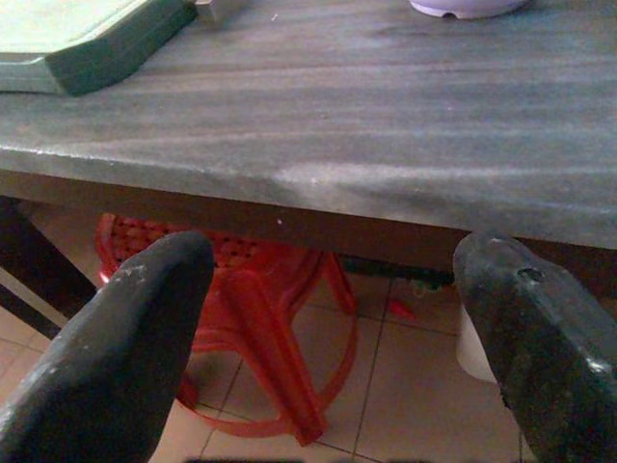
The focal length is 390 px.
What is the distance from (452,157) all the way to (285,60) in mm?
111

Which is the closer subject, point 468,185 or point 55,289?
point 468,185

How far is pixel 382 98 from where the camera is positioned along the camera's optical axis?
0.169 metres

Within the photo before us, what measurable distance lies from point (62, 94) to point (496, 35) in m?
0.226

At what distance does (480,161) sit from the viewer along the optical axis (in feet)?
0.446

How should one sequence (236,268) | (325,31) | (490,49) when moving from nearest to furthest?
(490,49) < (325,31) < (236,268)

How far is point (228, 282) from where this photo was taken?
0.411 metres

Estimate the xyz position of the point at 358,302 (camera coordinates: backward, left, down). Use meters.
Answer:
(-0.869, -0.105, 0.160)

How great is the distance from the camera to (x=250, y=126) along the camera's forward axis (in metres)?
0.170

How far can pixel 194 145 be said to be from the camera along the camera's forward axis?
0.167m

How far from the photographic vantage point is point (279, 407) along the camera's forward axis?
24.65 inches

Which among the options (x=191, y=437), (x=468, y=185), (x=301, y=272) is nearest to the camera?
(x=468, y=185)

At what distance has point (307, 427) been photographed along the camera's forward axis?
69.5 cm

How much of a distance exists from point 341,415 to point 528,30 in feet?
2.372

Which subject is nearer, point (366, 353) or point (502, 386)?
point (502, 386)

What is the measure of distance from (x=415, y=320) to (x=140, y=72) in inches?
29.53

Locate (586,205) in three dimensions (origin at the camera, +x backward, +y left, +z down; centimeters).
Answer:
(-11.9, -8.5, -0.7)

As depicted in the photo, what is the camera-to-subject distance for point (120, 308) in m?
0.063

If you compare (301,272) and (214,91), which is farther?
(301,272)

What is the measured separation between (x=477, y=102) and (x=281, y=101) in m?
0.084

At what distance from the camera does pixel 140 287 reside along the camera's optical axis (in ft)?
0.219

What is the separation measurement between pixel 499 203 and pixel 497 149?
24mm

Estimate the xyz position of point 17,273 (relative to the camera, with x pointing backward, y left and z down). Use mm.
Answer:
(-476, 357, 53)
